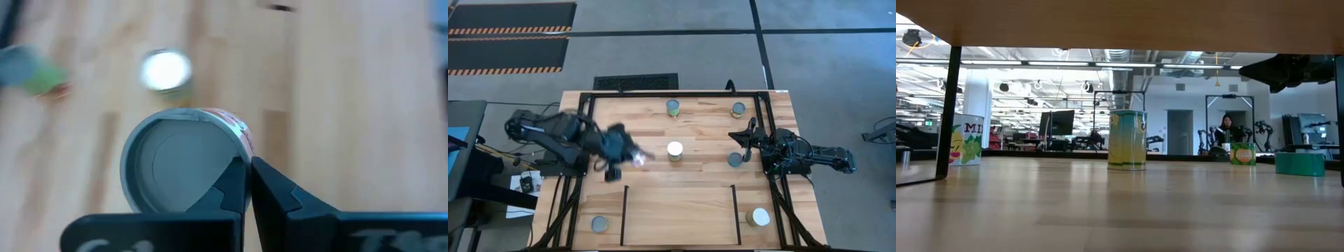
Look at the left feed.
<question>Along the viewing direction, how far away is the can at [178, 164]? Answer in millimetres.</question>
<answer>That's 125mm.</answer>
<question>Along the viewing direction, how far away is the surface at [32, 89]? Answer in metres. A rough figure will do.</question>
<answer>That's 0.36m.</answer>
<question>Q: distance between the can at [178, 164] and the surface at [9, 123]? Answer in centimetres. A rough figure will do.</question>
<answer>About 45cm apart.</answer>
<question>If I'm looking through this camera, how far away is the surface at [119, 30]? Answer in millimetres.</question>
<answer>451mm, roughly.</answer>
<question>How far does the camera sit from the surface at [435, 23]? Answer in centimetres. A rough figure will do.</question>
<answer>Its depth is about 50cm.</answer>
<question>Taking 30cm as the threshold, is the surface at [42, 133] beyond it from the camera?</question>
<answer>yes</answer>
